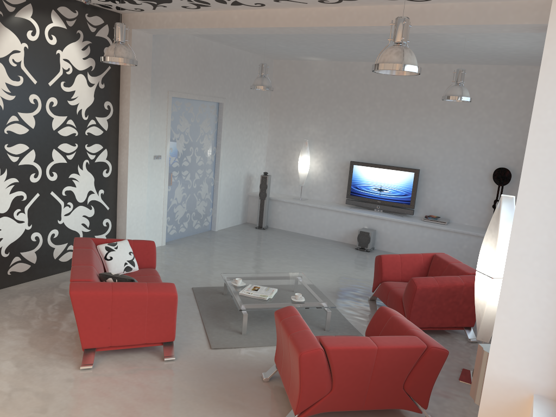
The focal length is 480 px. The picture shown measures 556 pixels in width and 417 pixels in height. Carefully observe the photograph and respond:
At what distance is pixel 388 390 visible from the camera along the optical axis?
3620 millimetres

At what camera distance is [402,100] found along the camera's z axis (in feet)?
30.1

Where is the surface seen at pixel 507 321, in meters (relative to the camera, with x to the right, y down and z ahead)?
(1.00, 0.49, 2.10)

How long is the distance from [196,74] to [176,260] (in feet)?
10.5

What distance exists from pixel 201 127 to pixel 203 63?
43.6 inches

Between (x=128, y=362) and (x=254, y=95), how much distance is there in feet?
22.1

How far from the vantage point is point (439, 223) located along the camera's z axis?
8737mm

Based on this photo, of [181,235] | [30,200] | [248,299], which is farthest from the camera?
[181,235]

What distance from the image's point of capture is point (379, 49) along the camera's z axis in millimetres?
7762

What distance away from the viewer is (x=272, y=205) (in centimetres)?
1012

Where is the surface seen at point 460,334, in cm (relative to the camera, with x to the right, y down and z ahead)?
(212, 146, 558)

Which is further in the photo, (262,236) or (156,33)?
(262,236)

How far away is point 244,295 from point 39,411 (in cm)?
237

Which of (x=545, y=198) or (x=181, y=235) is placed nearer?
(x=545, y=198)

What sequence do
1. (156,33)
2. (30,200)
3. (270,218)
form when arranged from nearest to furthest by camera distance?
(30,200)
(156,33)
(270,218)

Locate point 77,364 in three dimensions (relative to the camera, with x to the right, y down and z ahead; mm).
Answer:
(-1763, 1376, 4244)

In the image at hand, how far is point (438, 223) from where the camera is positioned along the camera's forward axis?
873 cm

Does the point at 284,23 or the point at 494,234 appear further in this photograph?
the point at 284,23

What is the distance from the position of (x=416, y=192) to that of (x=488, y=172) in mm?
1296

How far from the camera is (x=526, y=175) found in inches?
78.8

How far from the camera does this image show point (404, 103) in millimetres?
9154

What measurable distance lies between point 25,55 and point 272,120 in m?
5.75

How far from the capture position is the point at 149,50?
6920mm
